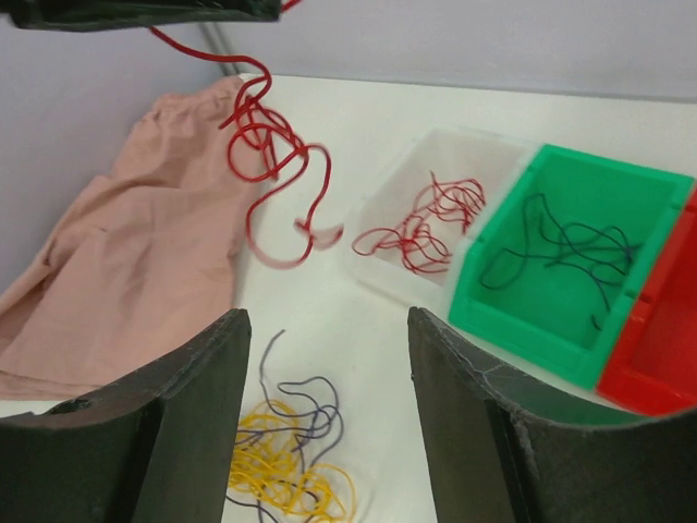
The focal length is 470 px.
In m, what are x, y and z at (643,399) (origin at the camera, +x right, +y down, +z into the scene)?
(0.200, 0.094, 0.325)

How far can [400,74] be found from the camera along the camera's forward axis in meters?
0.705

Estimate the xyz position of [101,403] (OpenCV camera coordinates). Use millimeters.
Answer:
(-40, 23, 74)

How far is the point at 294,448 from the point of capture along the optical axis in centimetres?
40.1

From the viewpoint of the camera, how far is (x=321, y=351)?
1.494 feet

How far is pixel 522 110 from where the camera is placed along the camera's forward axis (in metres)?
0.587

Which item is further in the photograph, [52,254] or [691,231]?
[52,254]

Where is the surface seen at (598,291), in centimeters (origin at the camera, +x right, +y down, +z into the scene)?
(21.6, 2.6, 41.4)

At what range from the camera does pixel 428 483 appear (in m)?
0.361

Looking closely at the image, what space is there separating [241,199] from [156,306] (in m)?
0.163

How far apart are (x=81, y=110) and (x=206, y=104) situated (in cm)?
17.9

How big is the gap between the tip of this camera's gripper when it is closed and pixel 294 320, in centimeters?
34.2

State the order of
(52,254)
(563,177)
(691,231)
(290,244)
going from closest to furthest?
1. (691,231)
2. (563,177)
3. (290,244)
4. (52,254)

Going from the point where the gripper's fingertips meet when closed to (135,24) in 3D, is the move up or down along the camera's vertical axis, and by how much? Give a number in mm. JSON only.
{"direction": "up", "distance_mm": 100}

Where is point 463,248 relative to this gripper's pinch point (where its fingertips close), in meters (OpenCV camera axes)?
(0.101, -0.027, 0.240)

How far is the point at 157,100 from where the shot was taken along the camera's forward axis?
0.744 m

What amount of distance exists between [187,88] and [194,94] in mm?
77

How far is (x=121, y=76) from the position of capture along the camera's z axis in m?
0.706

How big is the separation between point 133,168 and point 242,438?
47.9cm

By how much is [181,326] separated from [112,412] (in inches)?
18.43

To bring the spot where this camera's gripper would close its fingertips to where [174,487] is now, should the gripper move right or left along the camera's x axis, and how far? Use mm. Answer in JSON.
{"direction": "left", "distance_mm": 22}

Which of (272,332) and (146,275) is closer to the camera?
(272,332)

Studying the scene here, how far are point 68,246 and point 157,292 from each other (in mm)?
175

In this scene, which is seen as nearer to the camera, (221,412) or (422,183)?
(221,412)

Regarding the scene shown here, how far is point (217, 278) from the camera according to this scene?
52.4 centimetres

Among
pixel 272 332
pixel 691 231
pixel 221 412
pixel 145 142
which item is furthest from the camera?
pixel 145 142

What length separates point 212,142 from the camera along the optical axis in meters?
0.692
